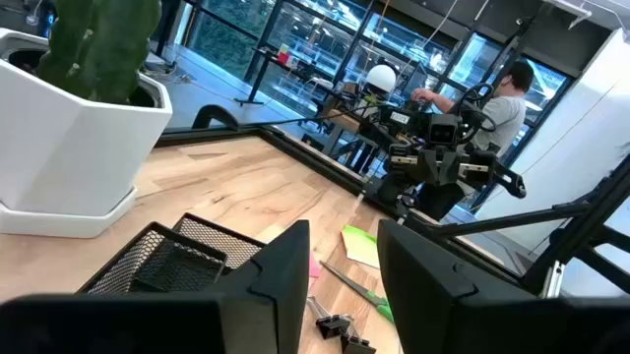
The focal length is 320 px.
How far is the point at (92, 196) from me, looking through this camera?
About 281 millimetres.
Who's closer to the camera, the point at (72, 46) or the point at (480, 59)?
The point at (72, 46) sits closer.
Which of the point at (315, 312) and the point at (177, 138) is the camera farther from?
My answer is the point at (177, 138).
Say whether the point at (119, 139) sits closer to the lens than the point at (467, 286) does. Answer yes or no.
no
